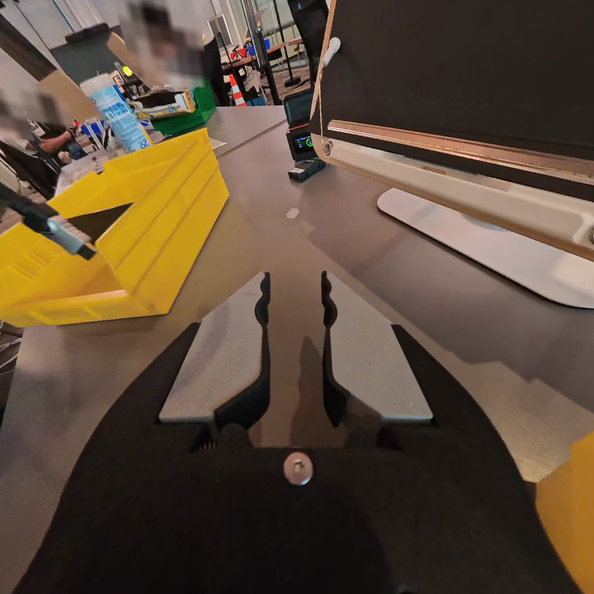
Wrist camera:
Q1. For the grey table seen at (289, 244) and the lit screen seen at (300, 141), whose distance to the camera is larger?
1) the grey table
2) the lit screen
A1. 2

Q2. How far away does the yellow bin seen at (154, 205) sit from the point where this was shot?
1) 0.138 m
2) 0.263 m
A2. 2

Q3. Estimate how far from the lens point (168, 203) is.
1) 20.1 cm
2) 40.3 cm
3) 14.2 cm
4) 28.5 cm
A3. 4

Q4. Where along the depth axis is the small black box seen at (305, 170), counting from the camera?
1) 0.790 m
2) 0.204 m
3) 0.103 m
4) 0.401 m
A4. 4

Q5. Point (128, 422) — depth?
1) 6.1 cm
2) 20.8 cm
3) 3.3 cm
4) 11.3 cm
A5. 1

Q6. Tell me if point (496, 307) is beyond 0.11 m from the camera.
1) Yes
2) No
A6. 1

